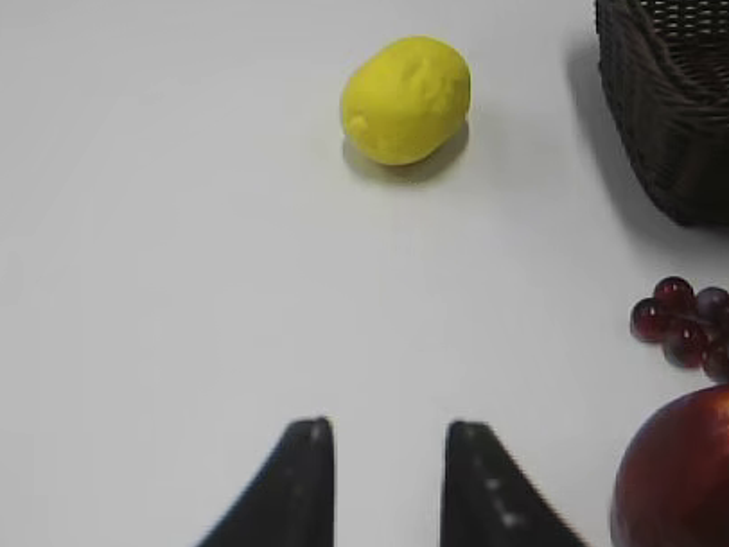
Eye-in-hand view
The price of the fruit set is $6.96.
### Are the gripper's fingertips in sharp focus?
No, they look blurry.

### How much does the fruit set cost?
The fruit set costs $6.96.

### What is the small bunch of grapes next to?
The grapes are next to a large, shiny red fruit.

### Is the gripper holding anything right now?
No, the gripper's fingers are open and there is nothing between them.

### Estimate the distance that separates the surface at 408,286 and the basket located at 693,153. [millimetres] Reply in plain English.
I'd say 137 millimeters.

